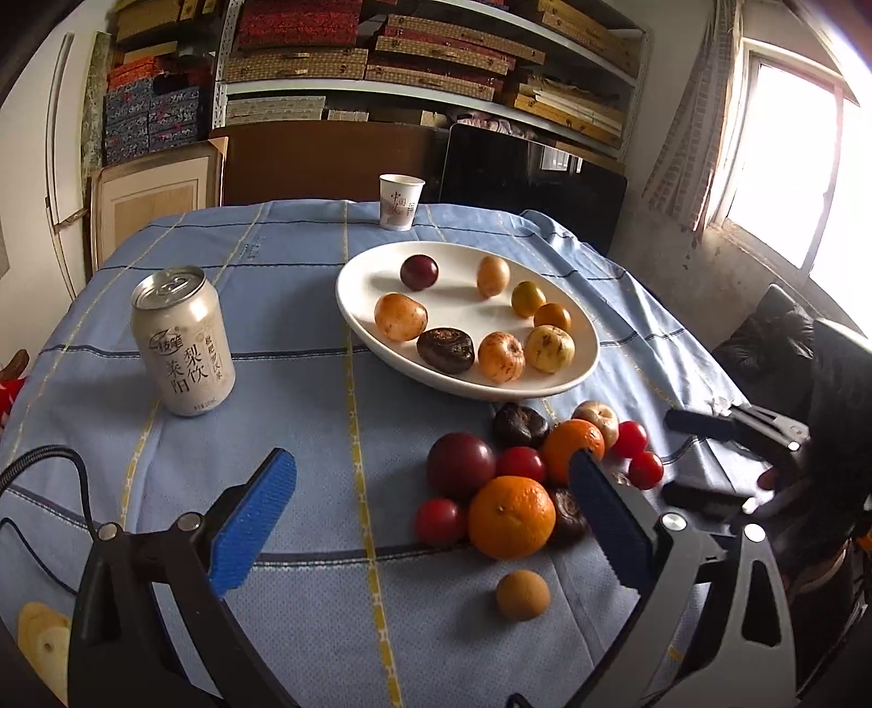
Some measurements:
Question: If someone said the dark red round plum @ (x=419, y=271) is nearer the camera than the adjacent orange @ (x=513, y=510), would they be right or wrong?
Answer: Wrong.

Question: Were the photo printed and hung upside down on a wall, which of the adjacent orange @ (x=513, y=510) or the dark red round plum would be seen nearer the floor?
Answer: The dark red round plum.

